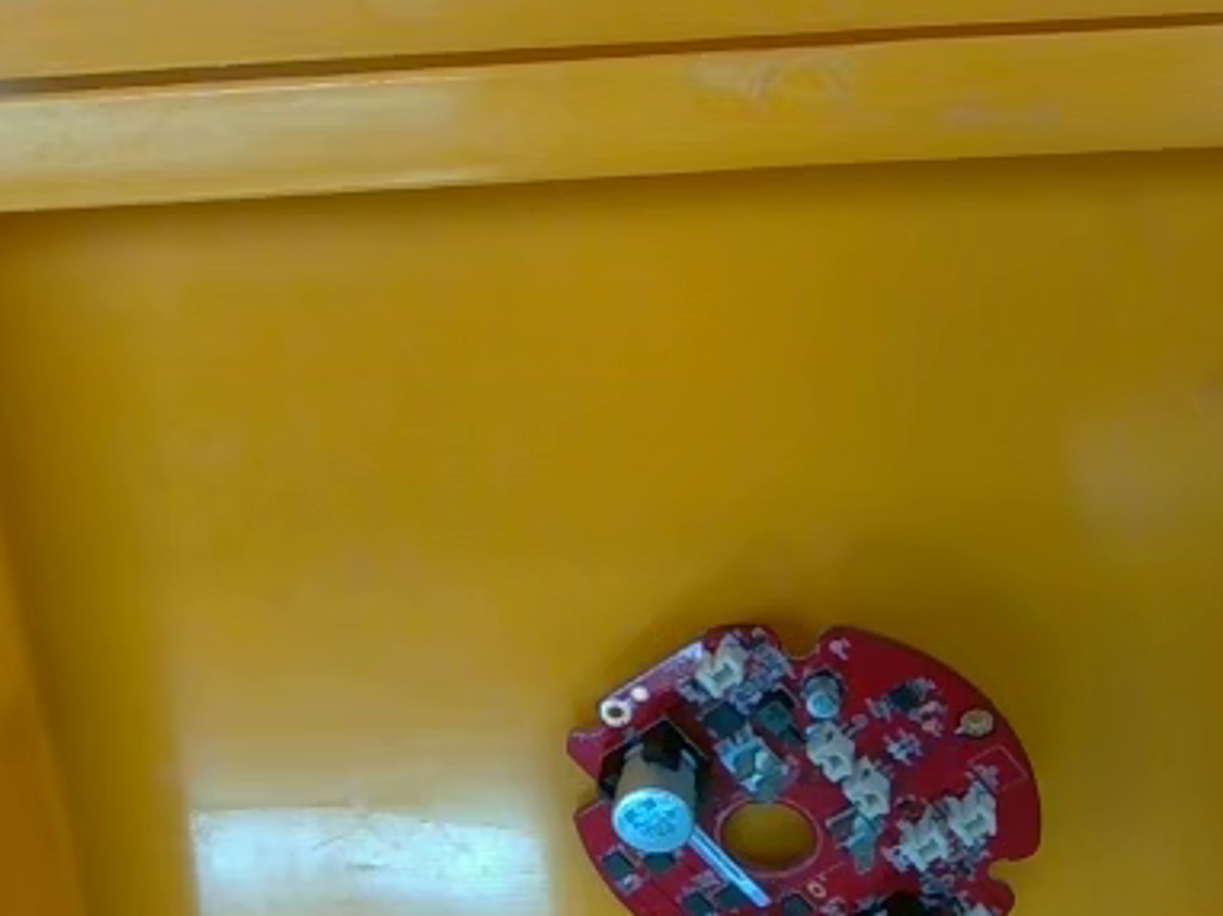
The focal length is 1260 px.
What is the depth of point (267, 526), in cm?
24.9
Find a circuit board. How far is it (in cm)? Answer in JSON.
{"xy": [888, 773], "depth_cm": 24.6}
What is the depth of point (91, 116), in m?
0.162
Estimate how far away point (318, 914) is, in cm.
27.8
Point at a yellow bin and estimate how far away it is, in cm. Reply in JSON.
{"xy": [366, 110], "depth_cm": 16.1}
